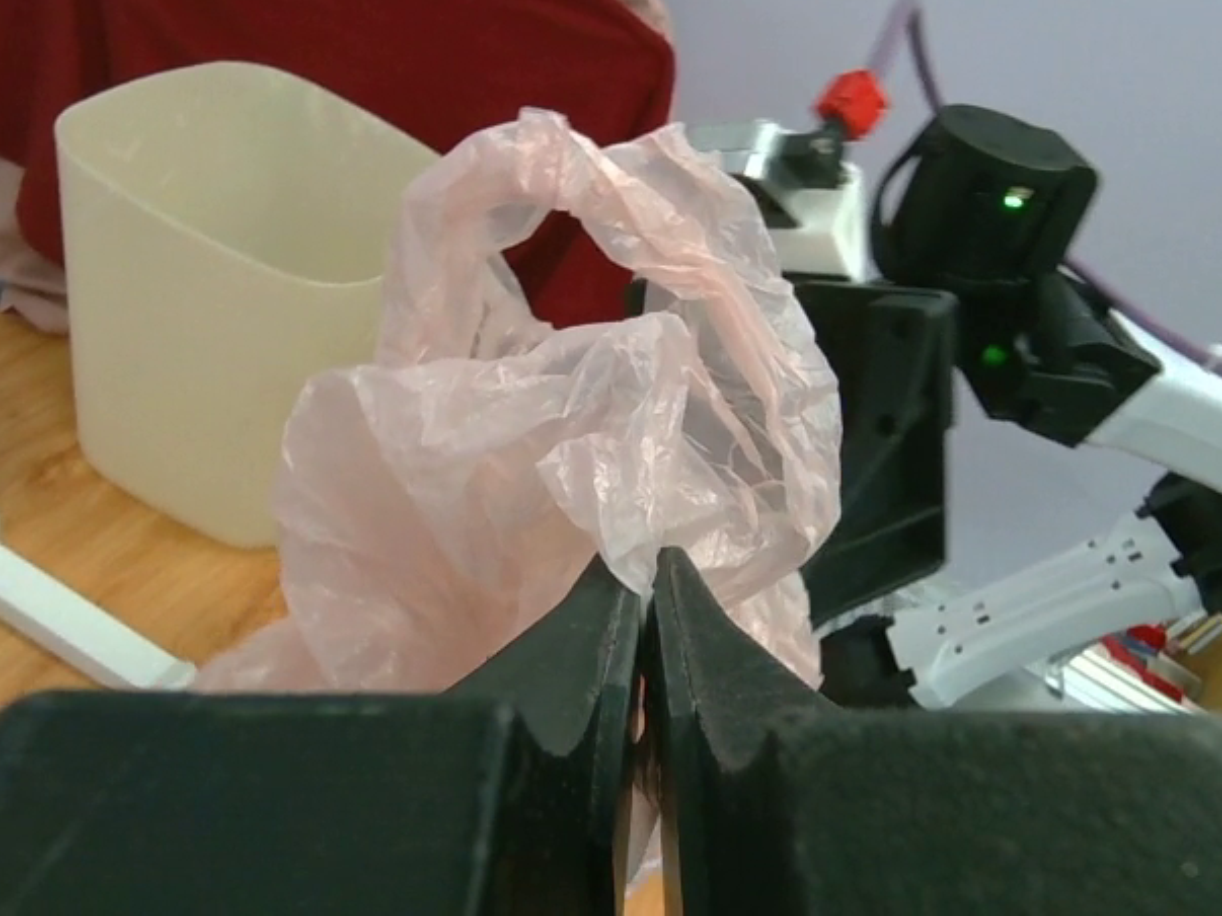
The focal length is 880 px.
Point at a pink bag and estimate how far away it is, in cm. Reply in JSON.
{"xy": [521, 448], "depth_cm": 14.6}
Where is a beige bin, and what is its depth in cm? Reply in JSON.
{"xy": [236, 177], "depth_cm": 63.4}
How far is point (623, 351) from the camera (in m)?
0.148
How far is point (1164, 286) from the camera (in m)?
0.738
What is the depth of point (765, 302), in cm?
16.5
